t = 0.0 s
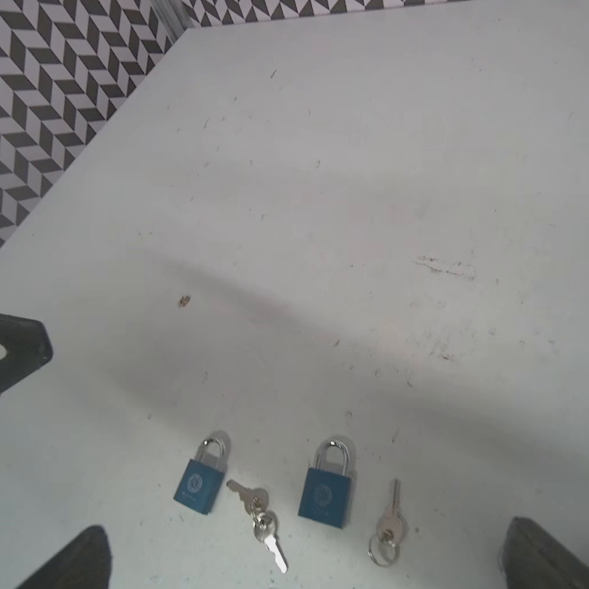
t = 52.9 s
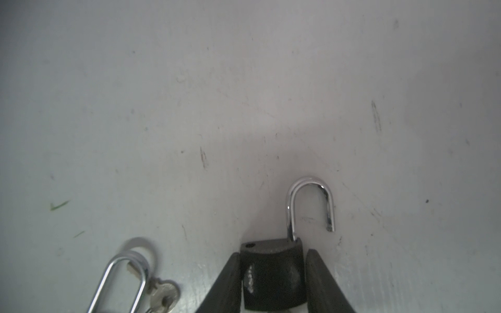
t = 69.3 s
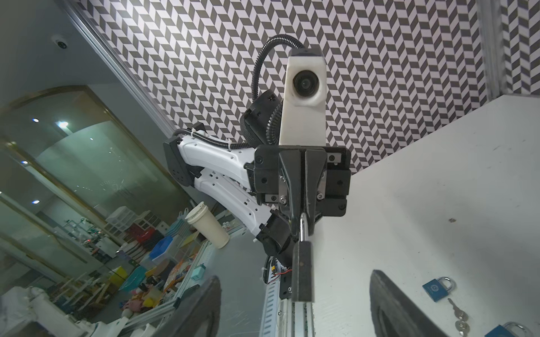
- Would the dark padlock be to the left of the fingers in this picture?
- nope
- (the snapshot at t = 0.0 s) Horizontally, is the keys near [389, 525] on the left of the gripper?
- nope
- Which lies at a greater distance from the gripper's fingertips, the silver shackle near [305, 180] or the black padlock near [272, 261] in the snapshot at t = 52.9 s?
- the silver shackle
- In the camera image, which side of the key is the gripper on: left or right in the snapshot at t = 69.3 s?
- left
